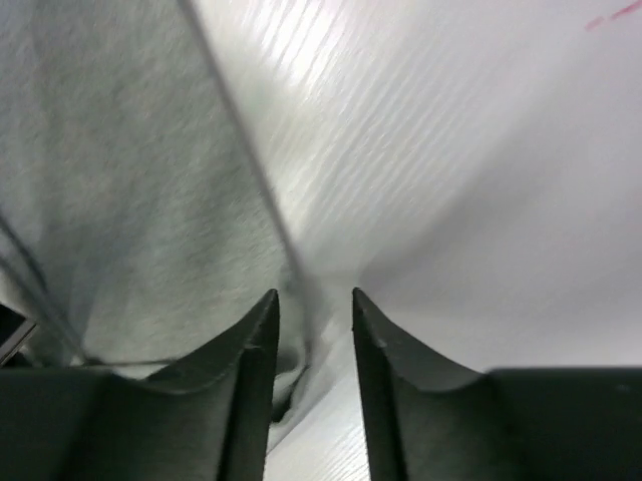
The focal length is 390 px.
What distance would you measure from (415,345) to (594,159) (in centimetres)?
7.3

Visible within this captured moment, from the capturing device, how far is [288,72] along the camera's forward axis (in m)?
0.126

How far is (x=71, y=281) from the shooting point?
20.0 centimetres

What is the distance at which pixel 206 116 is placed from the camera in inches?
5.57

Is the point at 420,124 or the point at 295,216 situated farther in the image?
the point at 295,216

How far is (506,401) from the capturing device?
3.7 centimetres

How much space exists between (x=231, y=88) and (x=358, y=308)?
0.286ft

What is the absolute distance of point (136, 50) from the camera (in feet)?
0.458

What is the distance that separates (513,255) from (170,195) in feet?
0.431

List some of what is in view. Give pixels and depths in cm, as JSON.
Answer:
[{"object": "cloth", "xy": [109, 181], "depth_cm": 16.9}]

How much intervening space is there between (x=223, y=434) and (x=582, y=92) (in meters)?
0.118

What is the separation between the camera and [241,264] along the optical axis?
0.164 m

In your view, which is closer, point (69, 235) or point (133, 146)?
point (133, 146)

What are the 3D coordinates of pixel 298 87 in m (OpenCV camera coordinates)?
(-0.007, -0.050, 0.127)

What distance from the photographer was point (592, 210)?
0.114 m

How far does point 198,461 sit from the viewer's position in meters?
0.060

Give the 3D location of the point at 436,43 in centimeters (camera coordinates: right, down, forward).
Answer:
(3.3, -5.6, 10.9)

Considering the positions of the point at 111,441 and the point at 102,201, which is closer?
the point at 111,441
